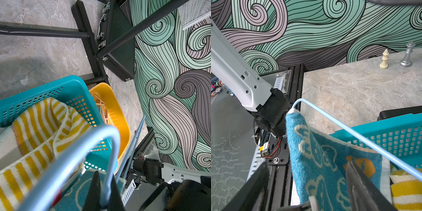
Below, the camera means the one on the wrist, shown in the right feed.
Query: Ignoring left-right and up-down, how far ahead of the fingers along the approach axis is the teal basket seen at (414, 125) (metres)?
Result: 0.116 m
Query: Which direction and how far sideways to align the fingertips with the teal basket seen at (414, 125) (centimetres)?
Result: 19.0 cm to the right
